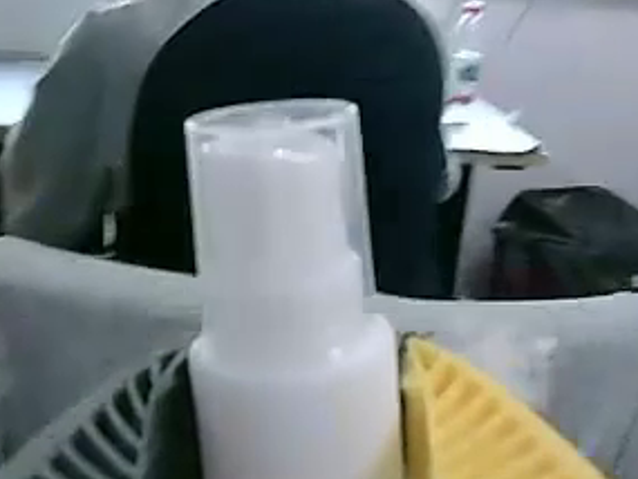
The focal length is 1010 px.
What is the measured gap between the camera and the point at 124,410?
0.114 meters

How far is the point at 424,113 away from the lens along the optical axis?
3.008ft

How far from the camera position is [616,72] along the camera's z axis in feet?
6.845

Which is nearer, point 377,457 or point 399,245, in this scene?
point 377,457

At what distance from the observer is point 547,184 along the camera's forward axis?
215.7cm

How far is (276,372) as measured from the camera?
0.375 feet

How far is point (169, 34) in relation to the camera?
86.6 centimetres

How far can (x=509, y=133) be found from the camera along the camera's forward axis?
1.714m

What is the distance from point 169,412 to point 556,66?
6.745 ft

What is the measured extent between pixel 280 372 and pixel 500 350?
0.407 meters

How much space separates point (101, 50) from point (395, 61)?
0.850 feet

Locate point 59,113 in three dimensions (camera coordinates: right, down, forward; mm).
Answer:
(-235, -114, 910)

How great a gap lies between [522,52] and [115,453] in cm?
204.4

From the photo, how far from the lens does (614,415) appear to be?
53.7 centimetres

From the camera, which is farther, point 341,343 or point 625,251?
point 625,251

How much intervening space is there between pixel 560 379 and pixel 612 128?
170.8 centimetres

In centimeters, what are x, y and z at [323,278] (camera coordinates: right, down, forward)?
(0.1, 0.4, 11.4)

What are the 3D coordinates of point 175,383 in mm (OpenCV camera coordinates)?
(-17, 17, 120)

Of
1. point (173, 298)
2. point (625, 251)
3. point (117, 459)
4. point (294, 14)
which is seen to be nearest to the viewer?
point (117, 459)

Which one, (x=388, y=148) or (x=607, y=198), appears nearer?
(x=388, y=148)

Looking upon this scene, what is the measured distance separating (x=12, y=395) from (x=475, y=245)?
173.4cm

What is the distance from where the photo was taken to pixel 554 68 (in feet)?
6.797

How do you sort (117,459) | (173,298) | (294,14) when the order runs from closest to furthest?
(117,459) < (173,298) < (294,14)
